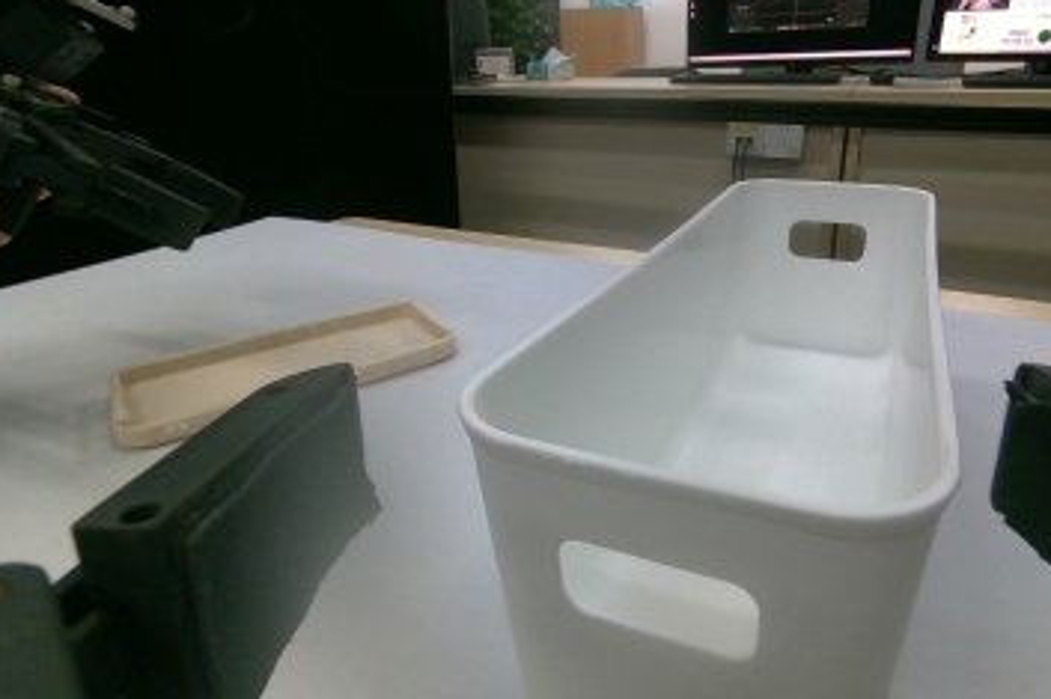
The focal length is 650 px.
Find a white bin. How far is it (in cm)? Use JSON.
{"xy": [713, 432], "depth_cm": 29.5}
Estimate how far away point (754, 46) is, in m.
1.752
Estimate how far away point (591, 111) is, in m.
1.275
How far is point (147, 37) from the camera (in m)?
1.304
